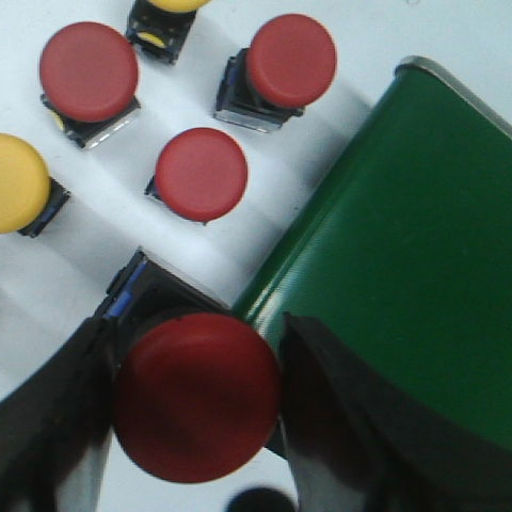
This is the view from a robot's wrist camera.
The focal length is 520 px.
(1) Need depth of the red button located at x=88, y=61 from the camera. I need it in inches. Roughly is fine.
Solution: 8 in.
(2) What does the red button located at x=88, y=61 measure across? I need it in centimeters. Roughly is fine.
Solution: 4 cm.
